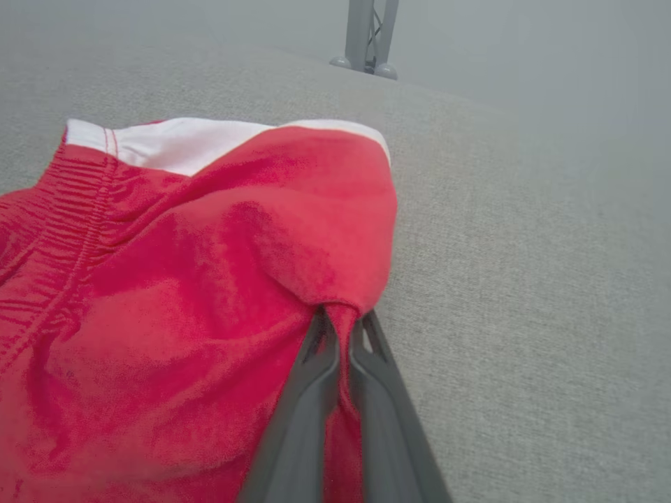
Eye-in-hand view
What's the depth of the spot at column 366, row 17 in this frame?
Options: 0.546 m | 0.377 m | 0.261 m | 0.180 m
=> 0.546 m
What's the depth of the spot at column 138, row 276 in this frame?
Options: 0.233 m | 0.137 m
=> 0.137 m
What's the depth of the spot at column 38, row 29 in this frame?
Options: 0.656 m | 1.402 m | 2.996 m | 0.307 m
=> 0.307 m
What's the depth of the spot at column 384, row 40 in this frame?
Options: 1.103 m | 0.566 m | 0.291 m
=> 0.566 m
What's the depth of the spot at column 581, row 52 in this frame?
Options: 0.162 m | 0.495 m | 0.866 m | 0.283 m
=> 0.495 m
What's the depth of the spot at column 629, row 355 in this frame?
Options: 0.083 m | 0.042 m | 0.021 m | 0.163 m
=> 0.163 m
